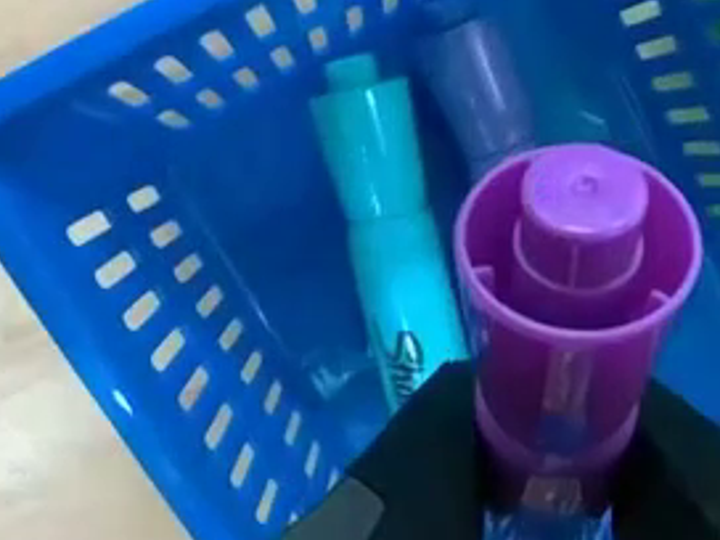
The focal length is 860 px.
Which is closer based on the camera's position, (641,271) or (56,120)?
(641,271)

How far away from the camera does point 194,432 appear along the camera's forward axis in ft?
0.416

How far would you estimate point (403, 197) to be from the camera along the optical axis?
15.2 centimetres

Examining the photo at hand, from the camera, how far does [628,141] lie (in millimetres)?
168

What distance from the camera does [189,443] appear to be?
12.4 cm

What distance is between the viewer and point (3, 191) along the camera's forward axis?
0.112 metres

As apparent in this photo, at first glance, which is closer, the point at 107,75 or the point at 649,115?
the point at 107,75

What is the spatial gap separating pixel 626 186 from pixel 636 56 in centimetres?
10.6

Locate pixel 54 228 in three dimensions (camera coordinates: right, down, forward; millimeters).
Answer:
(-40, -5, 119)

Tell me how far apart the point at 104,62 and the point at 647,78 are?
0.331 feet

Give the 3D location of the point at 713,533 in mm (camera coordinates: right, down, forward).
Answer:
(27, 20, 63)

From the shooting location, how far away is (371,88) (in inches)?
5.84

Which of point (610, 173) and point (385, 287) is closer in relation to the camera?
point (610, 173)

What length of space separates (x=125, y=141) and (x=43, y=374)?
5.8 cm

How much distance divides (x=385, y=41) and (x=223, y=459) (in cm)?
7.9

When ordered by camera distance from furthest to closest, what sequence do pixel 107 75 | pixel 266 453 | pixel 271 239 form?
1. pixel 271 239
2. pixel 266 453
3. pixel 107 75

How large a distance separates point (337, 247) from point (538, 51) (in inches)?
2.16

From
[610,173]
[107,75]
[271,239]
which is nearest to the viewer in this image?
[610,173]

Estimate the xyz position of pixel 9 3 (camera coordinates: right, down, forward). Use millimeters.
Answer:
(-62, -48, 162)

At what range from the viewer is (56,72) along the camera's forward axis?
0.354 feet

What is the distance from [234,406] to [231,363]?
0.033 ft

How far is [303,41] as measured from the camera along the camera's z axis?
14.3cm

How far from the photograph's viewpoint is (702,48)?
139mm
